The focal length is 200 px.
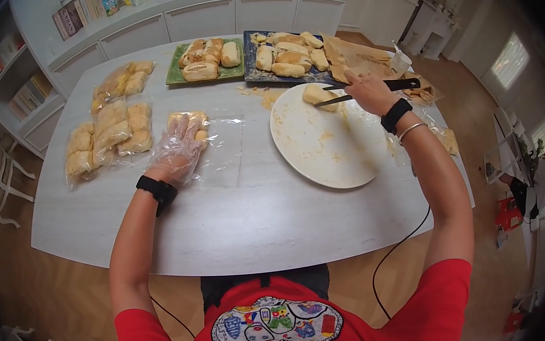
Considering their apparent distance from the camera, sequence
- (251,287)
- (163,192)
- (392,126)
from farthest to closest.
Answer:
(251,287) > (163,192) > (392,126)

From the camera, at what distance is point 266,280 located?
0.438 metres

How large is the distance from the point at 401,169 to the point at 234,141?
449mm

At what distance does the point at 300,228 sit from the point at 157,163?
0.973 ft

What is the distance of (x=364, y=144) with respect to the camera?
0.484 meters

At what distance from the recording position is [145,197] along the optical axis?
0.925 feet

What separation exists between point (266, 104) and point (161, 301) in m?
1.073

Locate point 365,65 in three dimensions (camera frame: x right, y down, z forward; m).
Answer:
(0.367, -0.407, 0.647)

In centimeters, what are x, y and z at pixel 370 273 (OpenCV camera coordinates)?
(59.0, 60.5, 97.9)

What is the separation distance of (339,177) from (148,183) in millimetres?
376

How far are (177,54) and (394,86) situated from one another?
2.134 ft

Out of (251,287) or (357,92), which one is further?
(251,287)

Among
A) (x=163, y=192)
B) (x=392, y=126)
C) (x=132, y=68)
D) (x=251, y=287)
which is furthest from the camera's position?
(x=132, y=68)

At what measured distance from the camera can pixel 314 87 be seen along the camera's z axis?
1.628ft

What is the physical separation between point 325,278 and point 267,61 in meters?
0.693

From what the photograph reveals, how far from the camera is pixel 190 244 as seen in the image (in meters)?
0.353

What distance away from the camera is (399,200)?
0.440 m

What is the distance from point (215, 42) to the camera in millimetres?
528

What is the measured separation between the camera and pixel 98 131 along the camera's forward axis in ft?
1.155

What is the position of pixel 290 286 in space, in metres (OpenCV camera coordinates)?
(0.051, 0.302, 0.466)

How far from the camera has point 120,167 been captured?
1.283 ft

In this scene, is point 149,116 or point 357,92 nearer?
point 357,92

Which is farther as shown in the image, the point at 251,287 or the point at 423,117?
the point at 423,117
